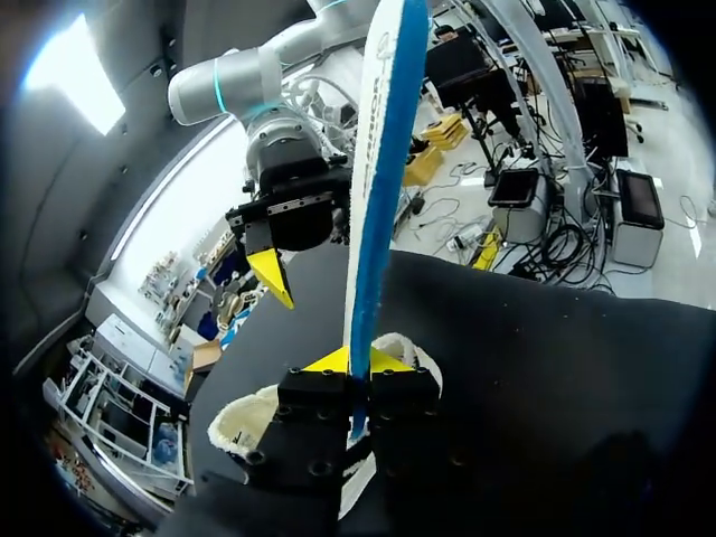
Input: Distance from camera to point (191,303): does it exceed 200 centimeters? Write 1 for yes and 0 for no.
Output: 1
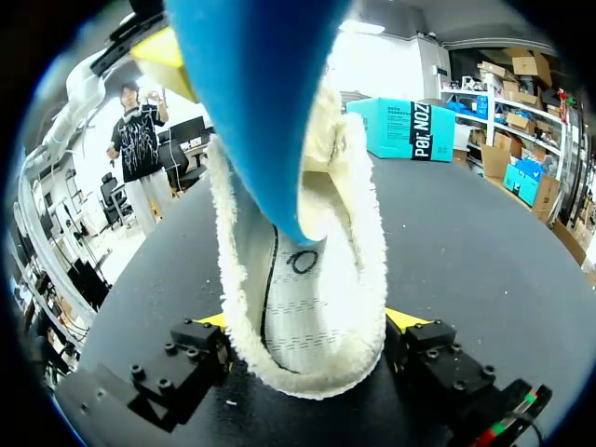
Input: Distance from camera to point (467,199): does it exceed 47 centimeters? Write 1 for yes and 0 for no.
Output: 0
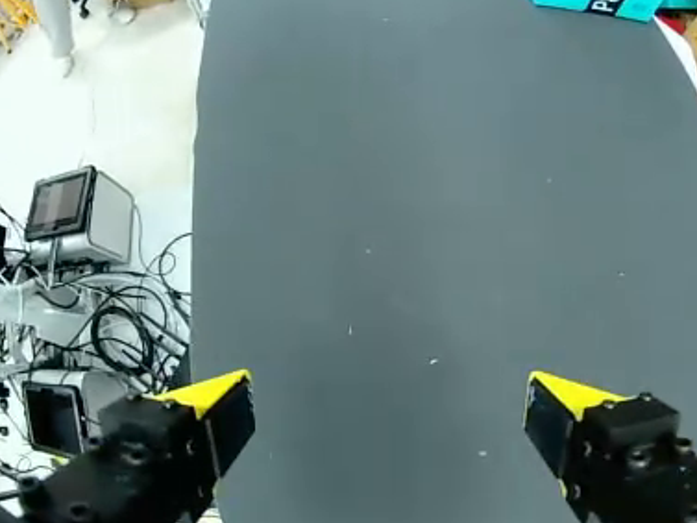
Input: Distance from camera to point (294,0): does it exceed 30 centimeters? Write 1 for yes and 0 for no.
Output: 1
